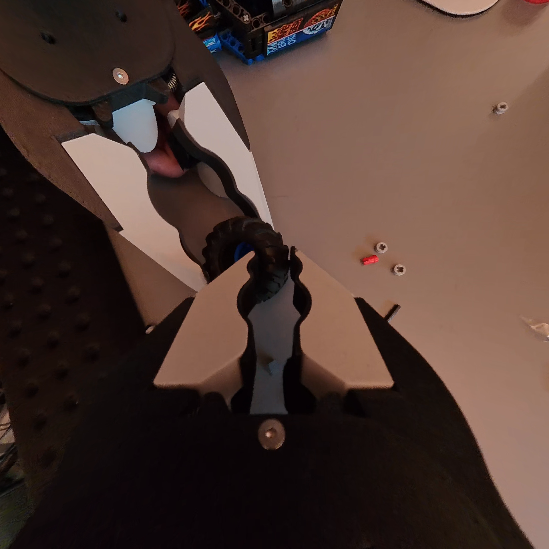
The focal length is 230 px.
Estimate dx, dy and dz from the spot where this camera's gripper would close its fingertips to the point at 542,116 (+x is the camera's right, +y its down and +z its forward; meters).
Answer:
(0.202, -0.104, 0.022)

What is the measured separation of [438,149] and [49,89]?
0.768ft

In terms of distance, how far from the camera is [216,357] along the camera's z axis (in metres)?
0.070

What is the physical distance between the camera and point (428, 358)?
0.150 metres

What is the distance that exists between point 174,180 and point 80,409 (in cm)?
17.8

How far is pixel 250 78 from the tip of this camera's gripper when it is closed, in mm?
176

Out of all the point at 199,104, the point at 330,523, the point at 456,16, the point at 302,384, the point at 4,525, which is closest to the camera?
the point at 330,523

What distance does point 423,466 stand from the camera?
0.045 m

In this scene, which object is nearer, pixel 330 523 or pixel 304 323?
pixel 330 523

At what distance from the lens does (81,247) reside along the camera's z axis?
173 mm

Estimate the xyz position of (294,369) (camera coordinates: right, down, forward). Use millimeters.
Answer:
(14, 65, 157)

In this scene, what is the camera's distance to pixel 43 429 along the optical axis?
0.146 metres

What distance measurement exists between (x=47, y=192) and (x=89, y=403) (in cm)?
16.4

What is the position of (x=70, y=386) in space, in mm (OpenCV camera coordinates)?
(-133, 73, 150)

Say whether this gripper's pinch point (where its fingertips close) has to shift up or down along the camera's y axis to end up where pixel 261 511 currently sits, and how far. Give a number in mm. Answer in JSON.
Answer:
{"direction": "down", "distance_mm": 56}

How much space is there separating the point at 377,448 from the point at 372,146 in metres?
0.203

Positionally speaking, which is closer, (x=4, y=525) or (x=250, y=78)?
(x=250, y=78)

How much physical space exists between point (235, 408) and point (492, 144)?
10.62 inches

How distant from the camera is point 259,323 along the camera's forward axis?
16.7 centimetres

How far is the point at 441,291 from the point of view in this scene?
15.8 centimetres

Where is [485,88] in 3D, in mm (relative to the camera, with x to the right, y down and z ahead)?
(168, -148, 184)

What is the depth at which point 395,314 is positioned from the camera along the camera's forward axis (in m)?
0.158

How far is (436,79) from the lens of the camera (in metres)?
0.190

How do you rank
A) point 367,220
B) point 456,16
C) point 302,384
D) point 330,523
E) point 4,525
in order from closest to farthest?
point 330,523 → point 302,384 → point 367,220 → point 456,16 → point 4,525

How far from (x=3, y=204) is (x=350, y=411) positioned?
282 millimetres

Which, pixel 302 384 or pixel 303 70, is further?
pixel 303 70

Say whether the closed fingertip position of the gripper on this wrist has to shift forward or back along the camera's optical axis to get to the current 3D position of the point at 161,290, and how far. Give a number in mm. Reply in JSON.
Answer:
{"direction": "forward", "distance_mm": 26}
